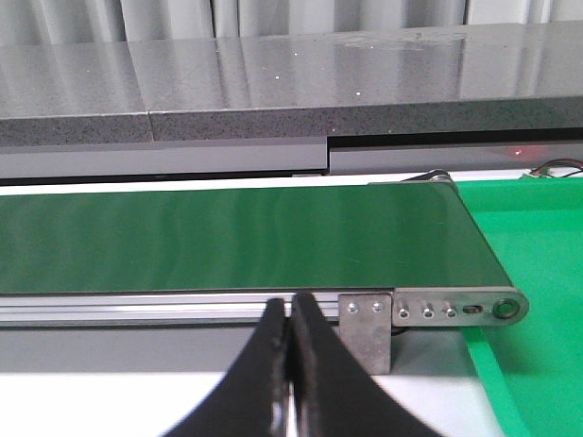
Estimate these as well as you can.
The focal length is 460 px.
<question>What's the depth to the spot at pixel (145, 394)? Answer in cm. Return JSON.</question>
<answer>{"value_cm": 32.4}</answer>
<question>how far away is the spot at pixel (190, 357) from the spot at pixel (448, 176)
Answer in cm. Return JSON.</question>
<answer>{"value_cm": 27.8}</answer>
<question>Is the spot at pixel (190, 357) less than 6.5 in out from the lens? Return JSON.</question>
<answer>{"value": false}</answer>
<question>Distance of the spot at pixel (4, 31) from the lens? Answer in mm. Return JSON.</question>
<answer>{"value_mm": 1158}</answer>
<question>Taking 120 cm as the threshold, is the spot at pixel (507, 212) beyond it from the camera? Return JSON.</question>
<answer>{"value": false}</answer>
